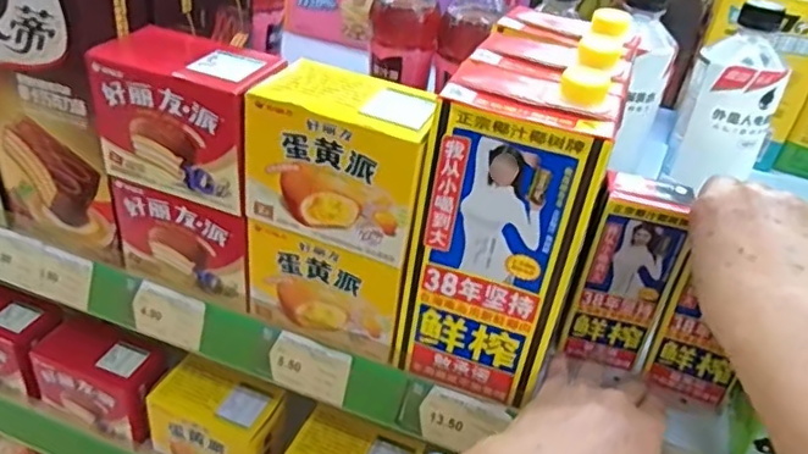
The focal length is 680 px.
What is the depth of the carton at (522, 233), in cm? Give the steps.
Edge pixels: (509, 72), (414, 373)
Actual size ≈ 19.1 cm
Size in pixels = sqrt((509 - 414)^2 + (373 - 72)^2) = 316 px
Depth = focal length * actual size / size in pixels = 680 * 19.1 / 316 = 41.1 cm
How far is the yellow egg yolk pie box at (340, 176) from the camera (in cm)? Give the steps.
Edge pixels: (243, 130), (422, 181)
Actual size ≈ 11.3 cm
Size in pixels = sqrt((422 - 243)^2 + (181 - 130)^2) = 186 px
Depth = focal length * actual size / size in pixels = 680 * 11.3 / 186 = 41.3 cm
